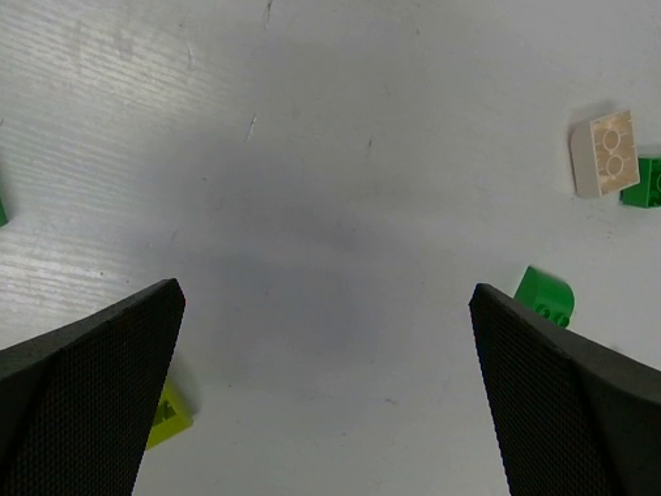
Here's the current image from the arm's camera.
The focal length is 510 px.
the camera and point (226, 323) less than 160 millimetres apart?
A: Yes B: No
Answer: B
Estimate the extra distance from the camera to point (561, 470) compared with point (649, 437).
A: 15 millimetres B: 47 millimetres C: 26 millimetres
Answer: C
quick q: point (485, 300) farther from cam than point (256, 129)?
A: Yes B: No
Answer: B
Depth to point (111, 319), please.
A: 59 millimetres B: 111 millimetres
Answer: B
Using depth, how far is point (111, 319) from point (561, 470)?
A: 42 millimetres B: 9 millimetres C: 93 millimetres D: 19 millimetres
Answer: C
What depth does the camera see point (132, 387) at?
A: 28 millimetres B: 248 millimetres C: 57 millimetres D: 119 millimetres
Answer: D
